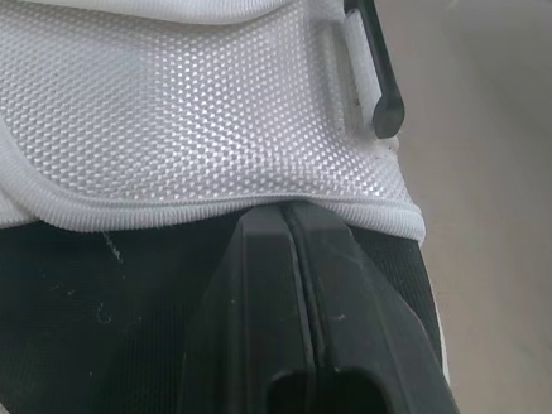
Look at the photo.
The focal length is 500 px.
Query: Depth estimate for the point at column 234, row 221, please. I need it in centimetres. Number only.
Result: 9.2
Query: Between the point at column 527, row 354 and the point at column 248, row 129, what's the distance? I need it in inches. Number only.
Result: 2.7
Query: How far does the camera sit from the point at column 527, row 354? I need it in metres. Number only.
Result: 0.096
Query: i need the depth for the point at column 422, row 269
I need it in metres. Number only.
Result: 0.106
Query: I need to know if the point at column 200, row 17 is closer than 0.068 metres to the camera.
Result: No
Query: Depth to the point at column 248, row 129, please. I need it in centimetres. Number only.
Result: 9.8
